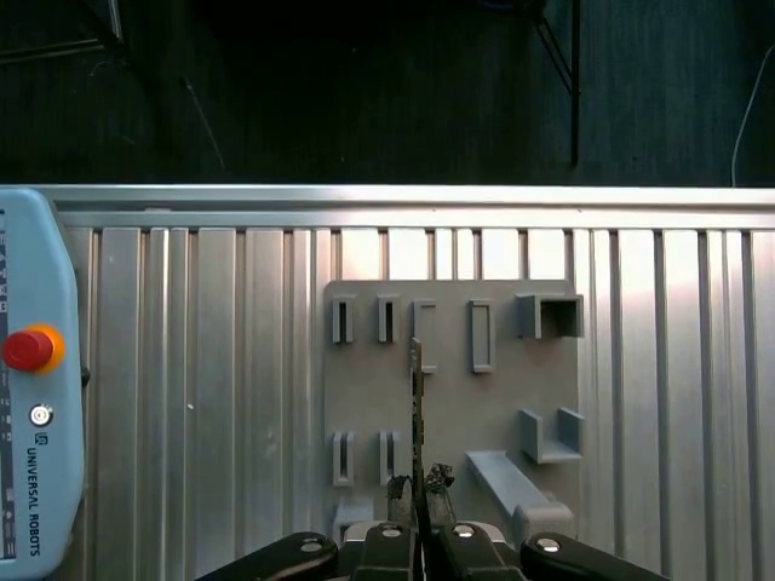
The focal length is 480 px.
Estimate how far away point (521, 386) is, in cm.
39.6
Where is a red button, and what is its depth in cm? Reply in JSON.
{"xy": [28, 350], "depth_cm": 33.7}
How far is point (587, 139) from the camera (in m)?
1.28
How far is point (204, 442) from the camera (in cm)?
39.2
